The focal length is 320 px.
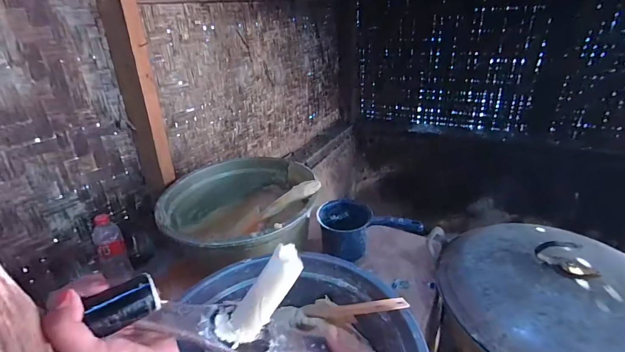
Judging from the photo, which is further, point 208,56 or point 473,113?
point 473,113

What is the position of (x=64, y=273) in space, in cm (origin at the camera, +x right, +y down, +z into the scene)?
(-65.9, 25.9, 85.9)

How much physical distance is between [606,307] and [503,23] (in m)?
1.546

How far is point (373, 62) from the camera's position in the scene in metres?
2.024

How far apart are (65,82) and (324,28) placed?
1349 mm

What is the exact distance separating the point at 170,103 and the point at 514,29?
1.674m

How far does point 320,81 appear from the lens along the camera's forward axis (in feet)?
5.976

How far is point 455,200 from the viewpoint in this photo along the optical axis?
2054 mm

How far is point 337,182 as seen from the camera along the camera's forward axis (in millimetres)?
2031

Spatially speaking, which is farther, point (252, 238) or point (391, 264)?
point (391, 264)

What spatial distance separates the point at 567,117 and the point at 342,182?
1.246 metres

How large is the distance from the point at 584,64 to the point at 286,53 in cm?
143.1

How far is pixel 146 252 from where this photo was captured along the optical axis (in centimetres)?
104.5

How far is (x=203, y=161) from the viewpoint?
3.871ft

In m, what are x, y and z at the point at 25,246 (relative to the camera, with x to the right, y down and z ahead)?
(-0.689, 0.170, 0.777)

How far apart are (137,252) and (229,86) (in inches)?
25.39

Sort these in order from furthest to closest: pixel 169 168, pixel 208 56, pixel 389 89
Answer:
pixel 389 89
pixel 208 56
pixel 169 168

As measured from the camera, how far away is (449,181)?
2129mm

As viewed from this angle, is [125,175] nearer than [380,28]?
Yes

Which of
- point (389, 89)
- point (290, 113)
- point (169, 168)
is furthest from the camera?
point (389, 89)

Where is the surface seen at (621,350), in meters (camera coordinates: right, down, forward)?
(0.490, 0.276, 0.512)

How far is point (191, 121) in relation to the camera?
1084 mm

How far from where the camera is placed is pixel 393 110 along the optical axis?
207.1cm
